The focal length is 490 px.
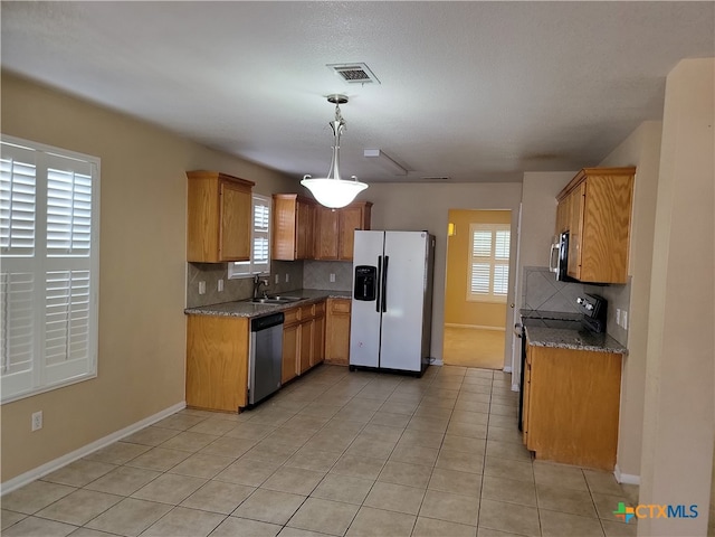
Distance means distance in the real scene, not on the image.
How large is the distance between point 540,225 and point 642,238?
2.07 metres

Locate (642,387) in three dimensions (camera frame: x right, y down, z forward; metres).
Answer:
(1.91, 0.80, 3.29)

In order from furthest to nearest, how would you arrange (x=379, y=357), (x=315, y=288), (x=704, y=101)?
(x=315, y=288), (x=379, y=357), (x=704, y=101)

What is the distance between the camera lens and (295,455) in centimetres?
357

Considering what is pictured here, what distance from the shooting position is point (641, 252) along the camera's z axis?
10.7 ft

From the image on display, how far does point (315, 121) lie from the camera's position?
140 inches

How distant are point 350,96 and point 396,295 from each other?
3354 millimetres

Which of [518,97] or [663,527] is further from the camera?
[518,97]

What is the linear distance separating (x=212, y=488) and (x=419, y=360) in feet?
10.9

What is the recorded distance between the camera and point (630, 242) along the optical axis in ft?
11.1

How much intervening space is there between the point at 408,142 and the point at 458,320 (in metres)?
6.30

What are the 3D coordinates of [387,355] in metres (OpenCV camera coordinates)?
(0.37, 1.07, 6.06)

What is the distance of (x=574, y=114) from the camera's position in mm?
3182

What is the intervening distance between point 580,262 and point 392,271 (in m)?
2.76

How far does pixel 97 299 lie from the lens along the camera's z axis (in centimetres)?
345

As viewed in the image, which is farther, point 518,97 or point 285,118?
point 285,118

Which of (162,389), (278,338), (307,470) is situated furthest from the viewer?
(278,338)

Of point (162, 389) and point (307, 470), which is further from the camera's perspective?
point (162, 389)

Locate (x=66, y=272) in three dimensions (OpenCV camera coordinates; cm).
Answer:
(-189, 3, 320)

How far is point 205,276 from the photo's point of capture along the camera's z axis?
4.75 metres

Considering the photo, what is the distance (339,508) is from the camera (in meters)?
2.86

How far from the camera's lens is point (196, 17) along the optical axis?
1986 millimetres

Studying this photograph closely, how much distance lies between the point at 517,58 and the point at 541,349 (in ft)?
6.94
